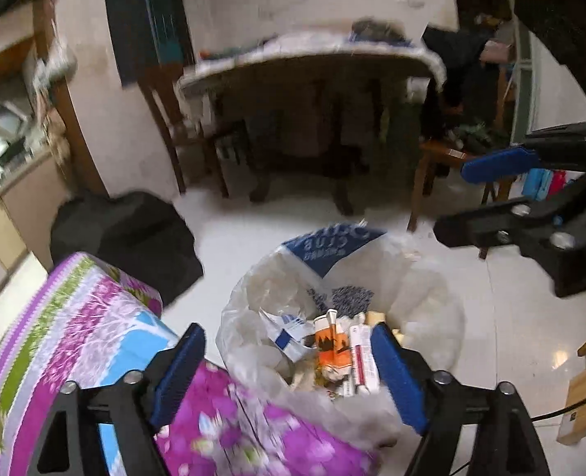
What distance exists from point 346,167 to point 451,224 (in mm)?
1142

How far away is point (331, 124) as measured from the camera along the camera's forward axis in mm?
1139

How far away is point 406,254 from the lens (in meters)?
0.284

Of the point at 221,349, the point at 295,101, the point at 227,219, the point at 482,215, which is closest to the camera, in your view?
the point at 482,215

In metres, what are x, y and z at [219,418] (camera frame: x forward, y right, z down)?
(0.144, -0.054, 0.131)

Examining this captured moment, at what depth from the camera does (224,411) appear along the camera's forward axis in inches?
5.84

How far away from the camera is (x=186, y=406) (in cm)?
15.1

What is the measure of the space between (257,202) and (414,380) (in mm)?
1370

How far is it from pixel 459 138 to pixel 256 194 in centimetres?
103.7

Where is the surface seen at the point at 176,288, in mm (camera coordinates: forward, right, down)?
(935, -476, 198)

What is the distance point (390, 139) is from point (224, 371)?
1.549 metres

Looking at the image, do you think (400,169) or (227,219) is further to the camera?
(400,169)

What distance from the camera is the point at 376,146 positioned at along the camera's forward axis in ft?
5.073

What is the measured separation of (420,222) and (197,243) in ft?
3.564

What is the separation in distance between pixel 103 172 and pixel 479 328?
1.883 meters

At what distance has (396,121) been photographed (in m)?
1.266

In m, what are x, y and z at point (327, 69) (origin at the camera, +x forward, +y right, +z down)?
(0.561, 0.094, -0.455)

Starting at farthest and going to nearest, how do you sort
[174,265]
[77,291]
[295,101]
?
[174,265]
[295,101]
[77,291]

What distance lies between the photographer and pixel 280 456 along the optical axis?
0.120 m

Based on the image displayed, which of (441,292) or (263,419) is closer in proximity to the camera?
(263,419)

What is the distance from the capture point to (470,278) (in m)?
0.789

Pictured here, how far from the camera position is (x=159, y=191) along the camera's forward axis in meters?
1.519

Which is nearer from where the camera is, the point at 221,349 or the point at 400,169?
the point at 221,349
